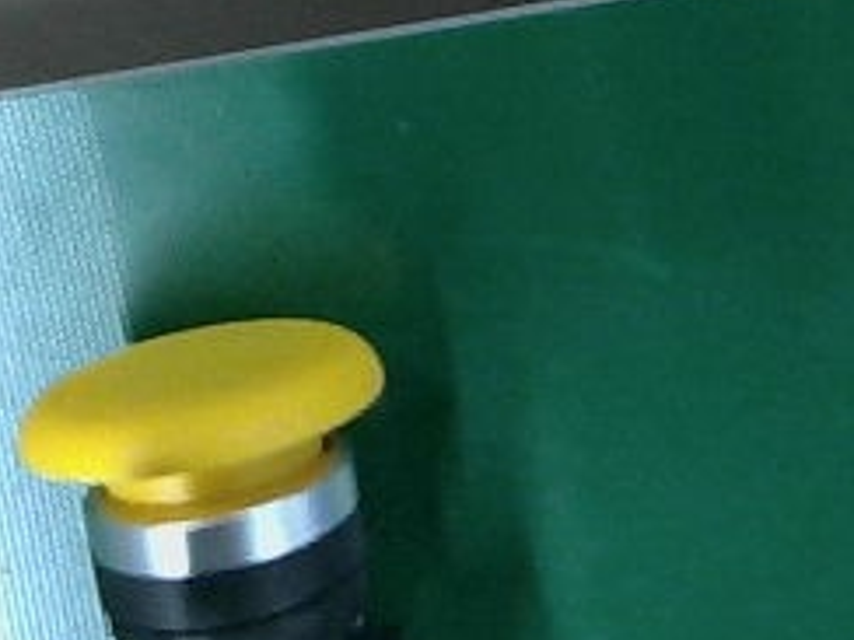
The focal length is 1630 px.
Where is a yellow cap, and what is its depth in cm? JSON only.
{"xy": [204, 421], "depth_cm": 16.7}
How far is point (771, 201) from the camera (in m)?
0.189
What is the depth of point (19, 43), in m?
0.264
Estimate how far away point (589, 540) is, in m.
0.193
